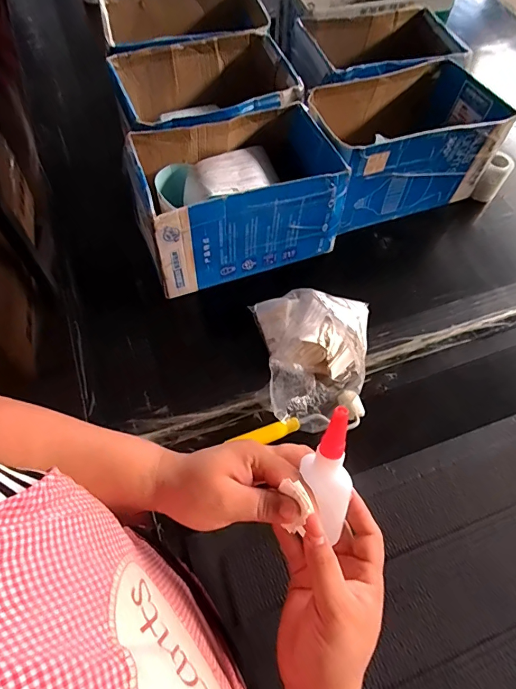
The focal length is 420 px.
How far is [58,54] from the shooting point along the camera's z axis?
1021 mm

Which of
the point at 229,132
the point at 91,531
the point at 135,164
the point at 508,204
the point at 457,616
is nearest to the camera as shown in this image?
the point at 91,531

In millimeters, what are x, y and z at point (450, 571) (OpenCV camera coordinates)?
(207, 243, 451)

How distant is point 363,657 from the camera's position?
301 millimetres

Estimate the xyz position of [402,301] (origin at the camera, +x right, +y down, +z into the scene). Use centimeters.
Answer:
(21.7, -6.4, 63.0)

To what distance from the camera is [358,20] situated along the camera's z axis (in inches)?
29.13

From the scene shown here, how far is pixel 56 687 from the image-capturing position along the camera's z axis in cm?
18.5

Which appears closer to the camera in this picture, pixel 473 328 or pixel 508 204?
pixel 473 328

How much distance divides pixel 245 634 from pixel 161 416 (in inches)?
9.95

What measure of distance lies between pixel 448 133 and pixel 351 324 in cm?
31.2

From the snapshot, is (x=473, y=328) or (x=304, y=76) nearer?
(x=473, y=328)

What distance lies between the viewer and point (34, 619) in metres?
0.200

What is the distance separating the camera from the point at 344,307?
564 millimetres

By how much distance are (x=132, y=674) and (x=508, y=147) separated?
3.300 feet

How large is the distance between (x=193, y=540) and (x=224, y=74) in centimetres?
73.2

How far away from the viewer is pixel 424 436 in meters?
0.550

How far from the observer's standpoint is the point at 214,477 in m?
0.317

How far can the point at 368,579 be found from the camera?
0.332 metres

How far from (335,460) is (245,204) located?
0.343 meters

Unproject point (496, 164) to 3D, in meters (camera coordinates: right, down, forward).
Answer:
(0.395, -0.298, 0.695)

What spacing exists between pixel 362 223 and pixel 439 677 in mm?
590

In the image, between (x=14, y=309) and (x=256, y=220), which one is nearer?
(x=256, y=220)

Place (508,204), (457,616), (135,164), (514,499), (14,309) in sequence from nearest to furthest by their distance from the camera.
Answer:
(457,616), (514,499), (135,164), (508,204), (14,309)
